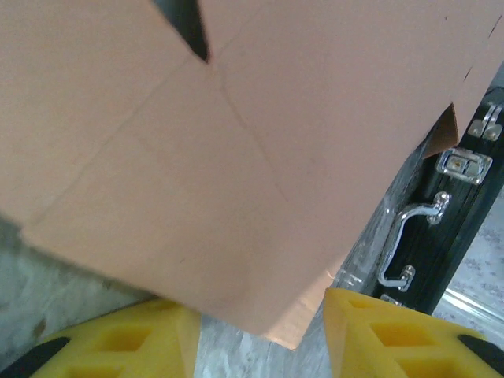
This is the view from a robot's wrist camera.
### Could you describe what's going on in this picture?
A large piece of tan, creased material that looks like cardboard or heavy paper fills much of the view, with two yellow gripper fingers at the bottom edge. To the right is a black case with a silver handle and metal fittings. Below them is a speckled grey surface.

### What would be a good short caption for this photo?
Creased tan sheet beside a black case

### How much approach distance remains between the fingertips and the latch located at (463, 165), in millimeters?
192 millimetres

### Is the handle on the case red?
No, the handle is silver.

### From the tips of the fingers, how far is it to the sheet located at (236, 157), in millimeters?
45 millimetres

